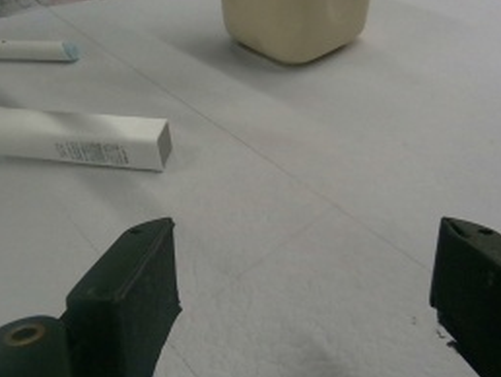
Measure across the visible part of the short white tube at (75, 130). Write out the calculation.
True span: about 2.4 cm
Edges: (73, 163), (77, 112)
Apparent span = sqrt((77 - 73)^2 + (163 - 112)^2) = 51 px
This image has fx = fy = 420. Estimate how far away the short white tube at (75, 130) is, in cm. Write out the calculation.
Distance from the camera = focal length * true span / apparent span = 420 * 2.4 / 51 = 19.8 cm
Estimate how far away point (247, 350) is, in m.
0.145
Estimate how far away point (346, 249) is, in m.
0.173
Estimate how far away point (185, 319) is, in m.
0.153
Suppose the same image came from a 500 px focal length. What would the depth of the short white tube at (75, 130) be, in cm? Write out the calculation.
Distance from the camera = focal length * true span / apparent span = 500 * 2.4 / 51 = 23.5 cm
